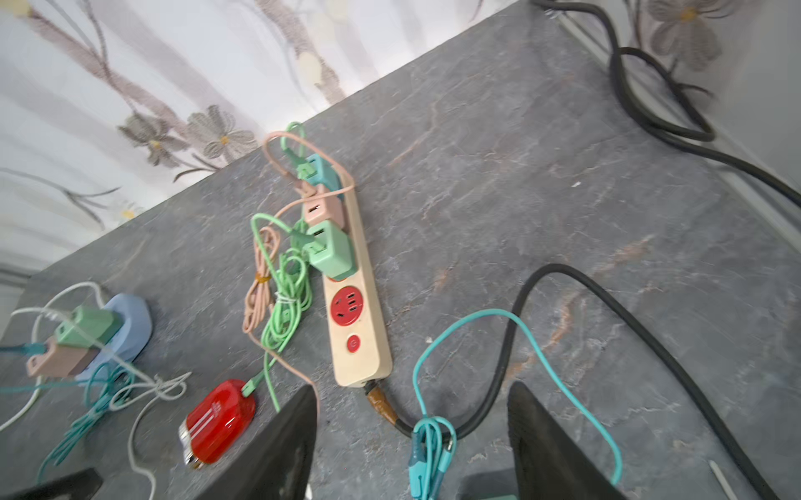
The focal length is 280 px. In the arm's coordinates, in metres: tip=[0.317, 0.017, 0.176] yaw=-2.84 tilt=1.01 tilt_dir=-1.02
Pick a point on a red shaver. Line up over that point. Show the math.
Red shaver: at (220, 419)
Where the gripper would land: (481, 405)
Gap right in the picture ≈ -0.247 m
Gap up in the picture ≈ -0.013 m
Picture right, in the arm's axes = (cos(yaw), sin(yaw)) = (cos(-2.84), sin(-2.84)) = (-0.955, -0.297)
Picture up, in the arm's axes = (-sin(yaw), cos(yaw)) = (0.297, -0.955)
Move = gap right × picture right + gap up × picture up = -0.247 × (-0.955, -0.297) + (-0.013) × (0.297, -0.955) = (0.232, 0.086) m
New position = tip + move = (0.317, 0.017) + (0.232, 0.086) = (0.549, 0.103) m
Distance to move = √(0.232² + 0.086²) = 0.247 m
Already lined up (within 0.02 m)? 0.247 ≥ 0.02, so no
